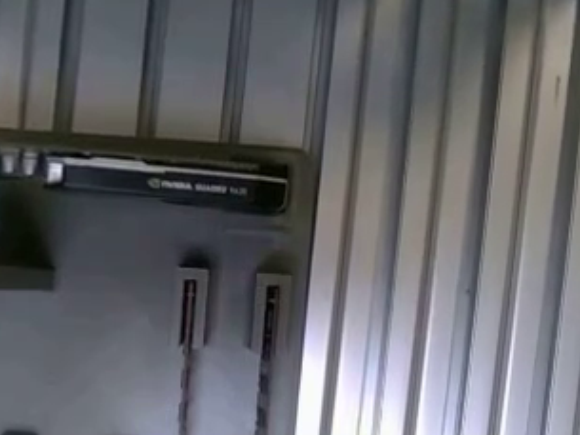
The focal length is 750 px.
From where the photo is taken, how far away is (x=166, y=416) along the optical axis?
33.5 centimetres

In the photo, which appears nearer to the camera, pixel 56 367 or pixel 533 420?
pixel 56 367

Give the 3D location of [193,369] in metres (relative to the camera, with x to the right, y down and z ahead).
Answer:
(-0.045, 0.070, 0.338)

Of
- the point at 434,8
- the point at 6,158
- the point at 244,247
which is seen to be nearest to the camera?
the point at 6,158

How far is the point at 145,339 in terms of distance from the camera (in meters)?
0.338

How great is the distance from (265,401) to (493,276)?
12.2cm

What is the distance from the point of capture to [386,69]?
364mm

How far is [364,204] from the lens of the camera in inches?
14.08

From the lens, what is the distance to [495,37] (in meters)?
0.370

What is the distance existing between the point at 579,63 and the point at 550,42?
0.017m

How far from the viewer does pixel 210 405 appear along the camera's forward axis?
0.337 m

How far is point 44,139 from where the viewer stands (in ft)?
1.128

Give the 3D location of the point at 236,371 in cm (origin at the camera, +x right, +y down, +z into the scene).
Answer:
(-2.4, 7.1, 33.9)

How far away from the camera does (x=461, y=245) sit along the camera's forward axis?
36.0cm

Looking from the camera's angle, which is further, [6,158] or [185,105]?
[185,105]

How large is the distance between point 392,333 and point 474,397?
5.0 centimetres

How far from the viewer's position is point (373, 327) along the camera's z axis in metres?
0.353

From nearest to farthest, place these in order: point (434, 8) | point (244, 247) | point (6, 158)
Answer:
point (6, 158) < point (244, 247) < point (434, 8)

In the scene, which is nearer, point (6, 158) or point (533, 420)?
point (6, 158)

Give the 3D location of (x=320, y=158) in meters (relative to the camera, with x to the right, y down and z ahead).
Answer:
(0.013, -0.026, 0.359)

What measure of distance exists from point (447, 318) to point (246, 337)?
0.313 ft

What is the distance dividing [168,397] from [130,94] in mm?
142

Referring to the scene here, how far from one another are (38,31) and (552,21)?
23.8cm
